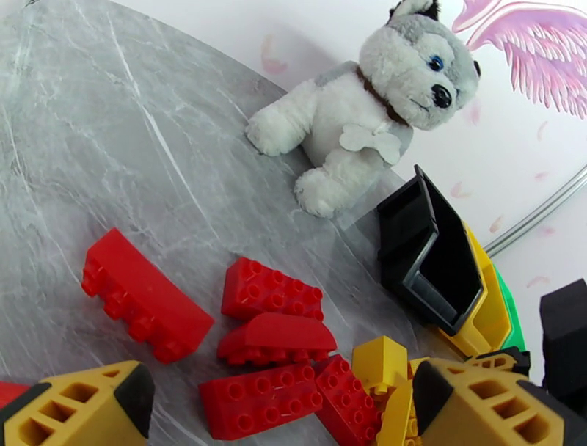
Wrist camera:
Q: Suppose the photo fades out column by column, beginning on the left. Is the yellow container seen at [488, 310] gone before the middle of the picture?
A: no
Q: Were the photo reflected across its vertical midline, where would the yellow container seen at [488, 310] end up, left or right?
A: left
